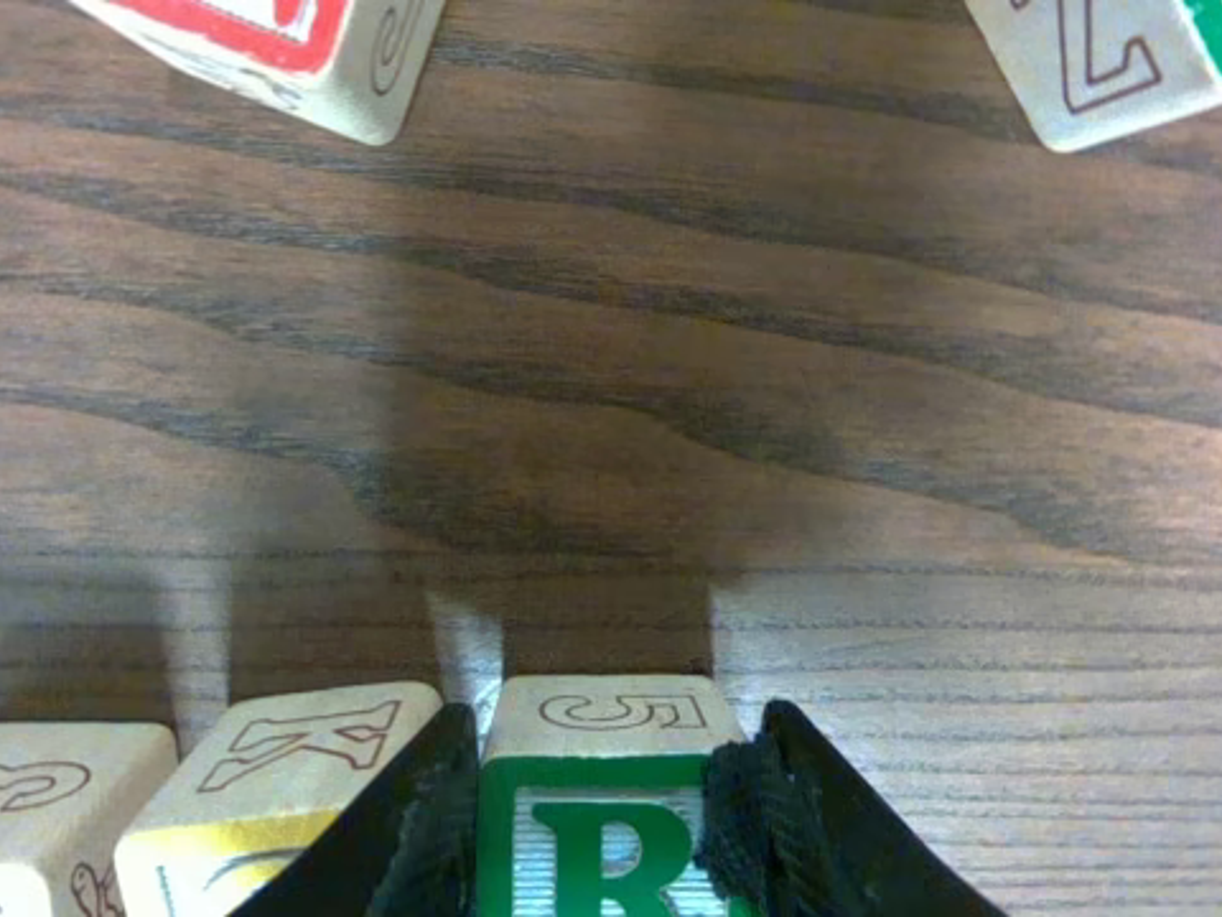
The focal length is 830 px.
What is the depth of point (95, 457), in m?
0.107
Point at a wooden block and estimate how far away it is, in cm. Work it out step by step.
Position in the image: (602, 742)
Endpoints: (482, 796), (701, 796)
Size in the image = 701 - 482 = 219 px
Actual size: about 2.1 cm
Distance = focal length * actual size / size in the image = 830 * 2.1 / 219 = 8.0 cm
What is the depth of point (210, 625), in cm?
11.2
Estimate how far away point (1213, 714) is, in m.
0.122
